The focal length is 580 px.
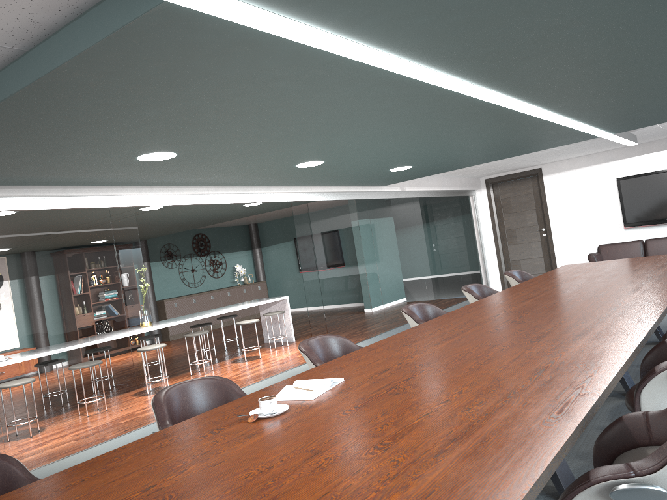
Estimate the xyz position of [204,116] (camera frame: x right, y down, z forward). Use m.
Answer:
(-0.66, -0.68, 2.95)

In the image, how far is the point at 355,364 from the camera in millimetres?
2720

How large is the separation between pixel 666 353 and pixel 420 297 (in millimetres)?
6006

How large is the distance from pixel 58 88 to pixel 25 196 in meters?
2.18

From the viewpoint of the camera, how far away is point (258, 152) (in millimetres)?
4126

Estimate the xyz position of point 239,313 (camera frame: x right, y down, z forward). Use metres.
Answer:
(-2.12, 1.43, 12.99)

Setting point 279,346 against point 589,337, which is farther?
point 279,346

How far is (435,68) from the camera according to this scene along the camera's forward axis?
2723 mm

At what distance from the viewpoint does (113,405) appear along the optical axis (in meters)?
4.45

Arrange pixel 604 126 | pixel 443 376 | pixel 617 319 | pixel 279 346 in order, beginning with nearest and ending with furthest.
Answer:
pixel 443 376, pixel 617 319, pixel 604 126, pixel 279 346

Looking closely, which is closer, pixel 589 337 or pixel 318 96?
pixel 589 337

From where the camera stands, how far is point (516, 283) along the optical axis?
593 cm

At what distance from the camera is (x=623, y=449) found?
1707 millimetres

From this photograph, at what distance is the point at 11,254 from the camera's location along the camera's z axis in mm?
3995

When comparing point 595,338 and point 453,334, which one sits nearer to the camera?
point 595,338

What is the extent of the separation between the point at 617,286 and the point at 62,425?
404cm

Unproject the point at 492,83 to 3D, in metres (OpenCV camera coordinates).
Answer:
(0.88, -0.92, 3.19)

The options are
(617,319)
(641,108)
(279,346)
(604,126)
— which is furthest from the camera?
(279,346)

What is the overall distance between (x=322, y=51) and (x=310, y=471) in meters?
1.56

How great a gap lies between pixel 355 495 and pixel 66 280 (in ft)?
11.9

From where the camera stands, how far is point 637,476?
1315 millimetres

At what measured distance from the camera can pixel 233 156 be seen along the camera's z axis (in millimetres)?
4128

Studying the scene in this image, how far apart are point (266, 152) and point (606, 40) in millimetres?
2296
